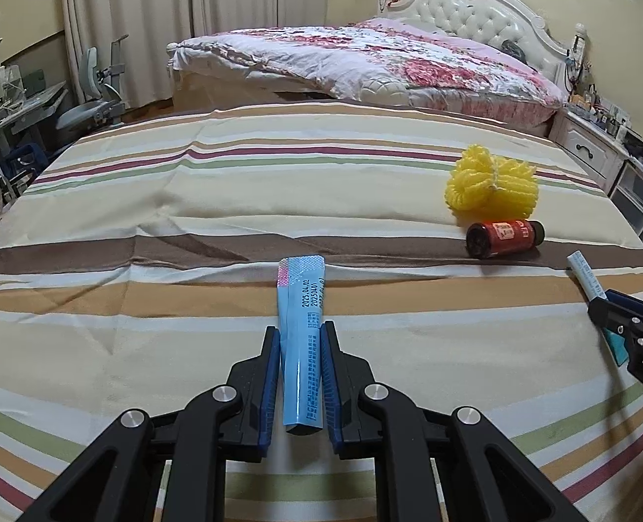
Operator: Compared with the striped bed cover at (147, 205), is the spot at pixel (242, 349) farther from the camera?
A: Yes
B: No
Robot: B
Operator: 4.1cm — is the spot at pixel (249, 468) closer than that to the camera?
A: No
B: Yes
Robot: A
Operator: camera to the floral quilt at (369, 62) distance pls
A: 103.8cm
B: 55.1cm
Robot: B
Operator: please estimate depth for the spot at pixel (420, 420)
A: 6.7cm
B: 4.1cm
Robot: A
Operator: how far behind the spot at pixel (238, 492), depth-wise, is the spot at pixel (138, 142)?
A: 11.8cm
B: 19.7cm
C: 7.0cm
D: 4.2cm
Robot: B
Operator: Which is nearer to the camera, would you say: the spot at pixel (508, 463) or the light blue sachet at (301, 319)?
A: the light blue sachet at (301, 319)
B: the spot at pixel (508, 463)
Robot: B
